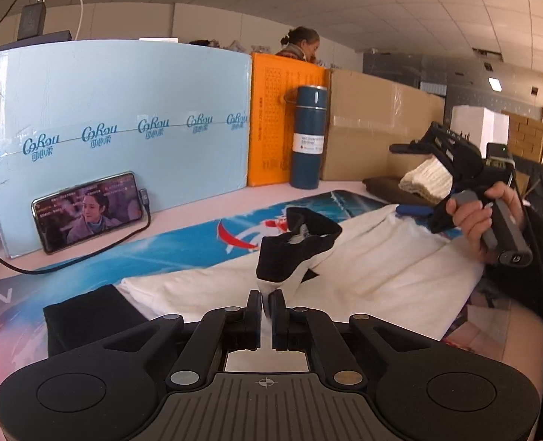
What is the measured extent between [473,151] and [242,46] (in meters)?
4.508

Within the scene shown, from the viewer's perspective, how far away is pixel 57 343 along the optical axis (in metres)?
0.145

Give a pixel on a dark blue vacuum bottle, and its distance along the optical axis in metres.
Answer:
[306, 136], 0.546 metres

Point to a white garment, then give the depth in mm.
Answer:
(371,266), 286 mm

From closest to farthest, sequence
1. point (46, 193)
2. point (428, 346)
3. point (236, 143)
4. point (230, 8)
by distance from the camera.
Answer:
point (428, 346)
point (46, 193)
point (236, 143)
point (230, 8)

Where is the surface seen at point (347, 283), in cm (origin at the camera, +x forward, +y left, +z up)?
(25.6, -7.3, -6.0)

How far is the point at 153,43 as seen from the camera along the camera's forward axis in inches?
12.75

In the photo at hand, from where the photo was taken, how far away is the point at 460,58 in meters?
3.791

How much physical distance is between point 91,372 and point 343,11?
4.571 m

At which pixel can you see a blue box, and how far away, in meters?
[117,128], 0.331 meters

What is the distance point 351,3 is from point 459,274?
407.0 centimetres

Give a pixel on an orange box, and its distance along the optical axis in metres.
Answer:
(278,121), 0.565 metres

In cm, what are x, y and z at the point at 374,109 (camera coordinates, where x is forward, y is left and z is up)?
(62.5, -25.8, 28.0)

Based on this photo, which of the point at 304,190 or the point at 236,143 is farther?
the point at 304,190

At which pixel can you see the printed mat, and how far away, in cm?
(177, 248), 31.7 cm

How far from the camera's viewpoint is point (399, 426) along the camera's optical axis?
0.040m

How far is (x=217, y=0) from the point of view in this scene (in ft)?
9.975

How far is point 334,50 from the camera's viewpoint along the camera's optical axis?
473.2 cm

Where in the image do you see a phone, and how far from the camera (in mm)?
(87, 210), 315 mm

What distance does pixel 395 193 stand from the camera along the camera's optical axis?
518mm

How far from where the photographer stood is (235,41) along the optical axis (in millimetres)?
3674

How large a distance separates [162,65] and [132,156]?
0.146 meters

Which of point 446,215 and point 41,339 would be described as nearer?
point 41,339
